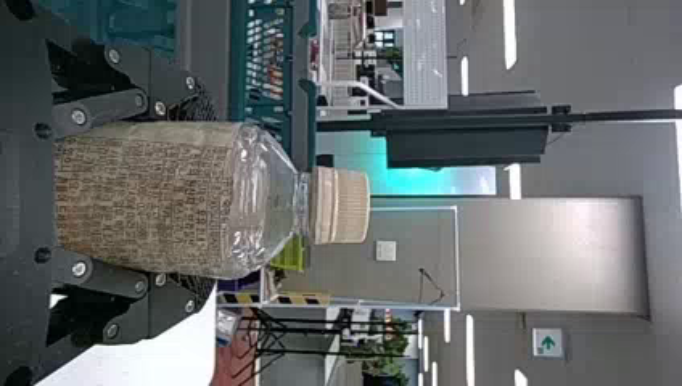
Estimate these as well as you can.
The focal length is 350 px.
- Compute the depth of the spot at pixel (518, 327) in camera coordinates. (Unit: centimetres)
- 361 cm, roughly.
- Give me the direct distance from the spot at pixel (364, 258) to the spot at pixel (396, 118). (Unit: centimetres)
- Estimated: 105 cm.
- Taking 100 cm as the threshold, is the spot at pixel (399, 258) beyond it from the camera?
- yes
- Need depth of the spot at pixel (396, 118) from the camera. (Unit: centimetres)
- Depth: 155 cm.
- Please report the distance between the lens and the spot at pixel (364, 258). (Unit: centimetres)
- I'd estimate 227 cm.
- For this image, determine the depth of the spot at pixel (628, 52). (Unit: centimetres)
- It's roughly 234 cm from the lens.
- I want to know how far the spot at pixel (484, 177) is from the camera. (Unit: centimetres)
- Its depth is about 226 cm.
